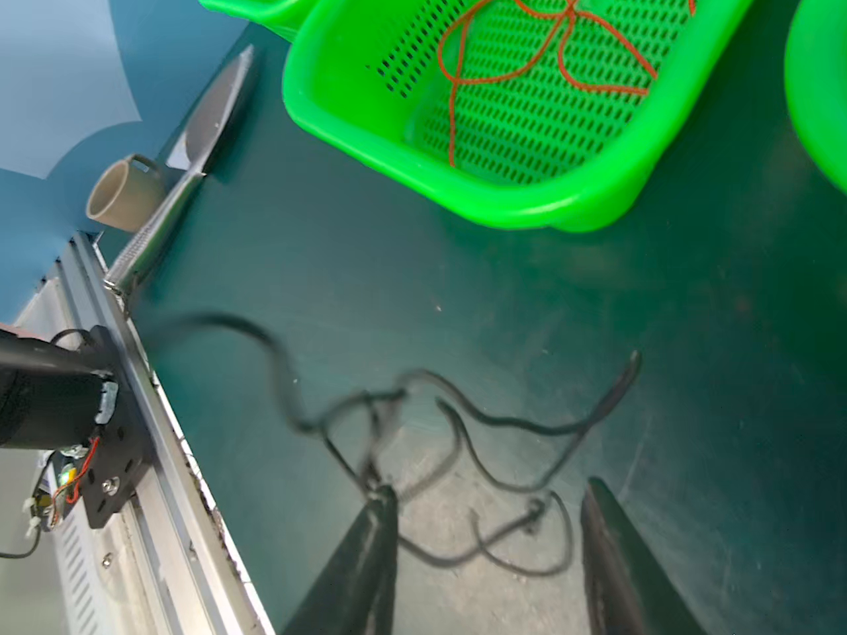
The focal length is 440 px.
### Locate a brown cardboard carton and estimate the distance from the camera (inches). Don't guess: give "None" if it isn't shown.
None

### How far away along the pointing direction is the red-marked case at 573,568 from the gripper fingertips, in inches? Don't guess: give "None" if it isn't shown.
None

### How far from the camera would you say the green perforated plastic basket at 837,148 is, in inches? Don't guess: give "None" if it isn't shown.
It's about 5.2 inches away.

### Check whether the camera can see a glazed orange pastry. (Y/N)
N.

